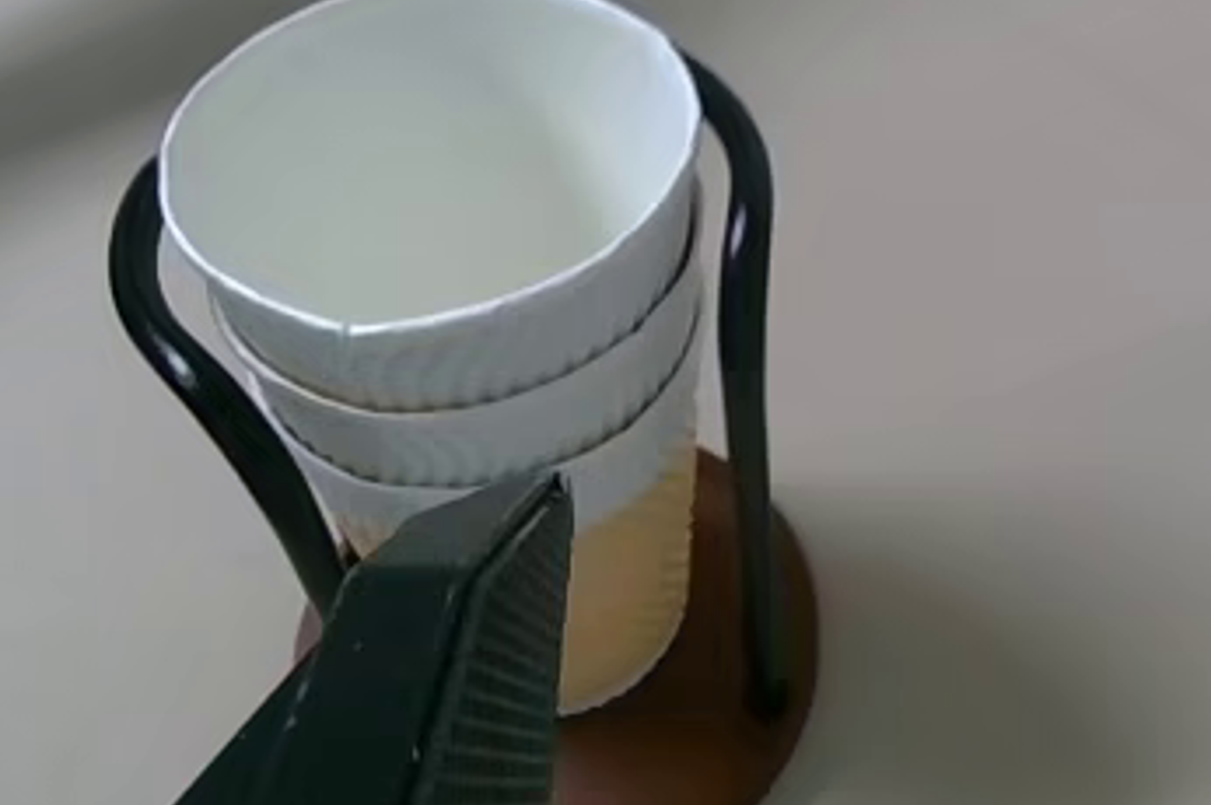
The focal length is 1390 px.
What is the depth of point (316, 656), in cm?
7.2
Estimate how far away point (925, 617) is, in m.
0.29
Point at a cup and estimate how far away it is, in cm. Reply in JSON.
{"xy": [425, 187], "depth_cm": 21.3}
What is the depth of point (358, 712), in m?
0.07
